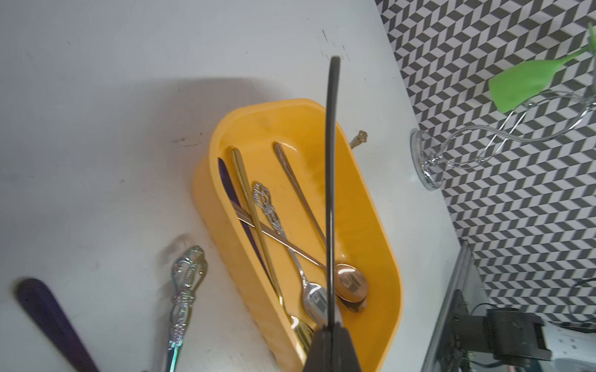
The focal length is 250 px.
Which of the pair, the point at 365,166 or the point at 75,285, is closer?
the point at 75,285

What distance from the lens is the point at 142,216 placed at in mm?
195

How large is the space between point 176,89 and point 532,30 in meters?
0.703

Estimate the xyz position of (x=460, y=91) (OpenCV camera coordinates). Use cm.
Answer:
(42.0, -22.9, 61.6)

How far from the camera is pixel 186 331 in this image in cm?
19.2

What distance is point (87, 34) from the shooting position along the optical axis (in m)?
0.206

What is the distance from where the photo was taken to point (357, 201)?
0.297 meters

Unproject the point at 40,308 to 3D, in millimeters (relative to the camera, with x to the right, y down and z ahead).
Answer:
(-142, 64, 150)

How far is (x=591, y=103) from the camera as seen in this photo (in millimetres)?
468

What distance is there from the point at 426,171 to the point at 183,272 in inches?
22.72

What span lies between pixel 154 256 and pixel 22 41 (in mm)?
155

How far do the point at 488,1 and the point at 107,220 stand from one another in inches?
30.65

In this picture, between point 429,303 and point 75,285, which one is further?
point 429,303

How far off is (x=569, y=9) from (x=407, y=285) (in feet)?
1.985

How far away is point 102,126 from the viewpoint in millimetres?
195

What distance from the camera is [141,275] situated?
186 millimetres

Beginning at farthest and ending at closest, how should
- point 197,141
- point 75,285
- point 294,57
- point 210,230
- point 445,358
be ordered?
1. point 445,358
2. point 294,57
3. point 197,141
4. point 210,230
5. point 75,285

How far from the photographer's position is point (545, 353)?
0.350 m

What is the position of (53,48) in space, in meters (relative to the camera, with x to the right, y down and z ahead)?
(-0.167, -0.088, 0.190)

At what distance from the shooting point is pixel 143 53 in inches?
9.05

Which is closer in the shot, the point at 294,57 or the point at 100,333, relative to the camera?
the point at 100,333

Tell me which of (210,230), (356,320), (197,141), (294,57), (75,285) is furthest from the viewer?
(294,57)

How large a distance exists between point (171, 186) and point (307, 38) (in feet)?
1.080
